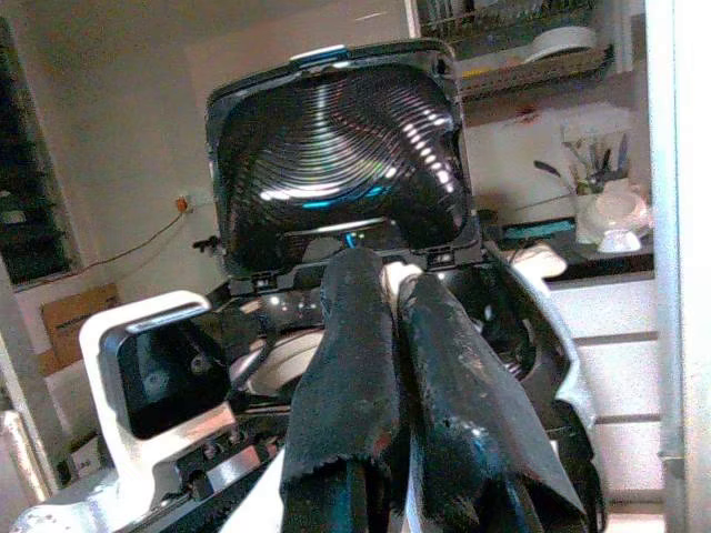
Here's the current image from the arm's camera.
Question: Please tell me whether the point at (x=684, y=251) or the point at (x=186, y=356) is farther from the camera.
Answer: the point at (x=684, y=251)

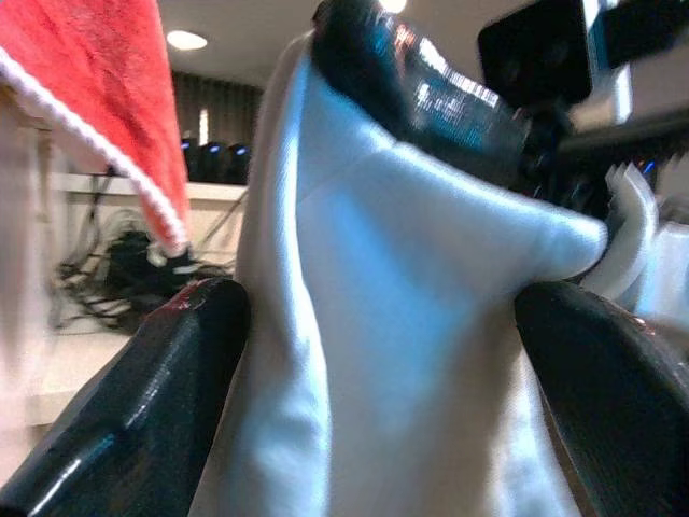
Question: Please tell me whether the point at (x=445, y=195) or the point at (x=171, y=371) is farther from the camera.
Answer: the point at (x=445, y=195)

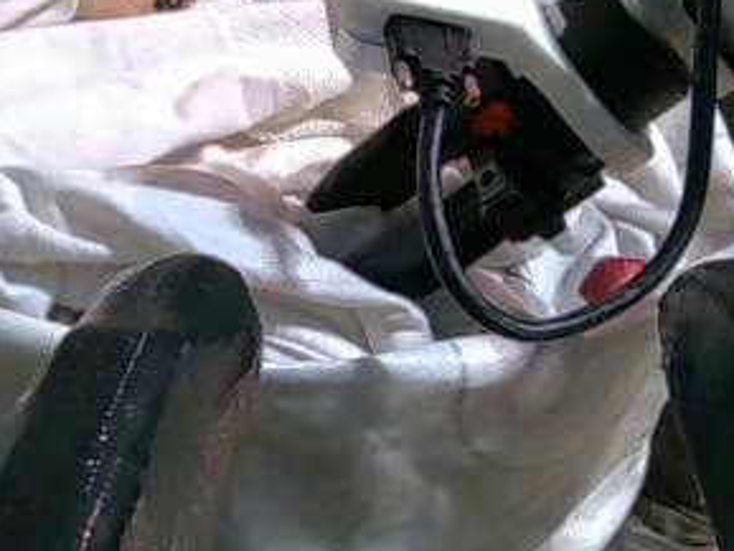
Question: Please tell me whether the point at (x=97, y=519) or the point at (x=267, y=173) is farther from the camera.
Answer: the point at (x=267, y=173)

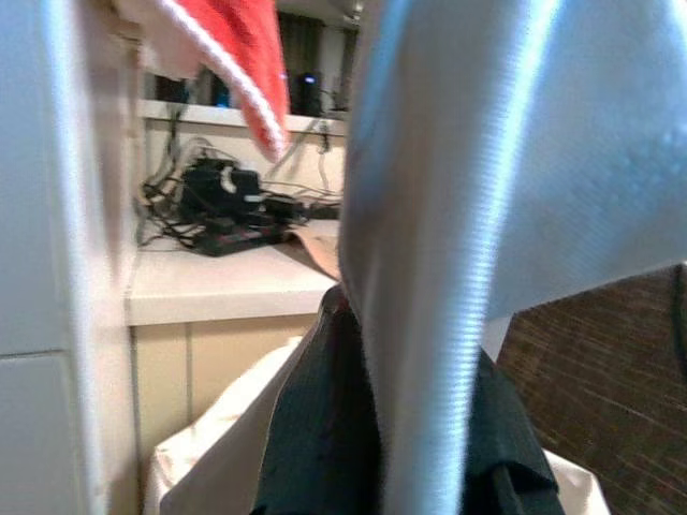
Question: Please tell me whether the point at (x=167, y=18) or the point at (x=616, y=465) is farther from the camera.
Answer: the point at (x=616, y=465)

